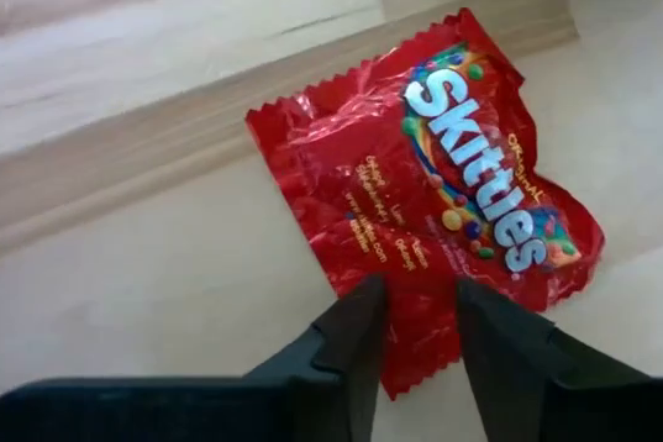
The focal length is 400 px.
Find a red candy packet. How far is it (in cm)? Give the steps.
Pixel: (398, 146)
Opposite edges: (317, 256), (535, 142)
Size in pixels = √((535 - 317)² + (256 - 142)²) = 246 px
Physical size ≈ 5.7 cm
Distance from the camera = focal length × physical size / size in pixels = 400 × 5.7 / 246 = 9.3 cm
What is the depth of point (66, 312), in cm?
9.6
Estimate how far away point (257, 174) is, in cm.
9.4
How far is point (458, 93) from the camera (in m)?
0.090
